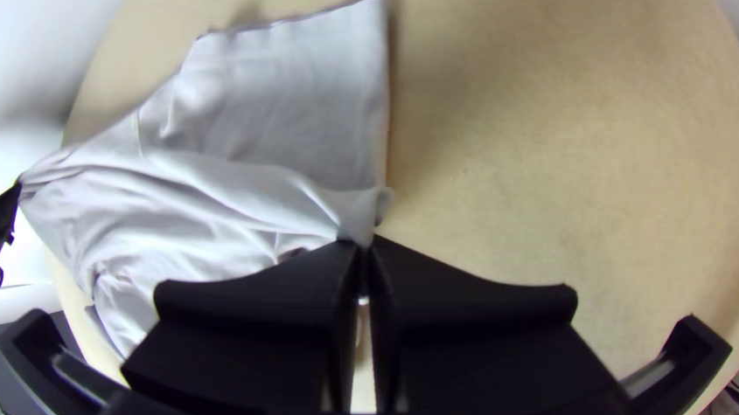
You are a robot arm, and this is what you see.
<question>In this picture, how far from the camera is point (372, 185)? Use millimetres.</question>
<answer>Point (372, 185) sits about 143 millimetres away.</answer>
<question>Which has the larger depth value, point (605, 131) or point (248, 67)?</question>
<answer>Point (248, 67), I'd say.</answer>
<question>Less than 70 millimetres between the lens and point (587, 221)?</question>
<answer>No.</answer>
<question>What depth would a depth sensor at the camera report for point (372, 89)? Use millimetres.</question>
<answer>Approximately 136 millimetres.</answer>
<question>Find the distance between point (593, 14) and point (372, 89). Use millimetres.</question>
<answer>Somewhere around 132 millimetres.</answer>
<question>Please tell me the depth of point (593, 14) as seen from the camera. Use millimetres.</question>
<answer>Point (593, 14) sits about 101 millimetres away.</answer>
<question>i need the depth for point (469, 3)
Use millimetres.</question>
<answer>Estimated at 122 millimetres.</answer>
